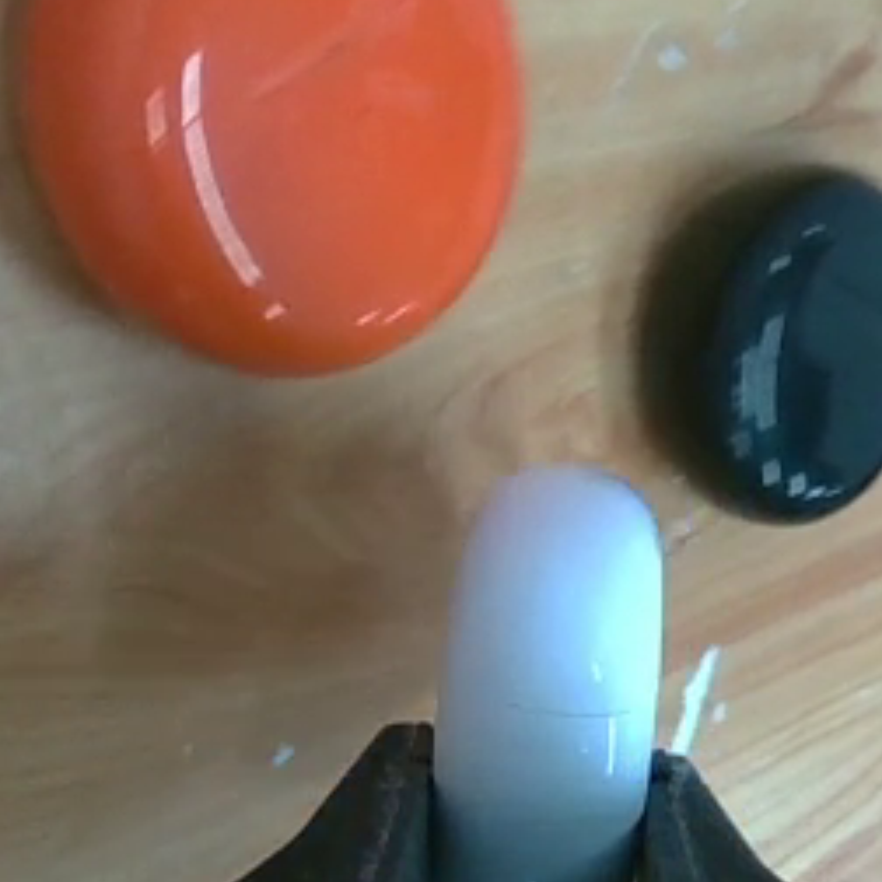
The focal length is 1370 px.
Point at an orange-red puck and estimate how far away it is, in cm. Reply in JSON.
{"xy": [274, 113], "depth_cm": 11.4}
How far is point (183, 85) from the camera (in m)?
0.108
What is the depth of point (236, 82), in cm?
11.1
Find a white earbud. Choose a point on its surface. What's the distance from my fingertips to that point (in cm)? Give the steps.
Where the fingertips would meet: pixel (532, 771), depth ≈ 14.9 cm
White earbud: pixel (544, 726), depth ≈ 11.5 cm
Ahead = object depth - fingertip depth = 11.5 - 14.9 = -3.4 cm
Right of the fingertips ≈ 0.1 cm
Down from the fingertips ≈ -0.8 cm
Distance = √(ahead² + right² + down²) = √((-3.4)² + 0.1² + (-0.8)²) = 3.5 cm
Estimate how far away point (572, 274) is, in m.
0.170
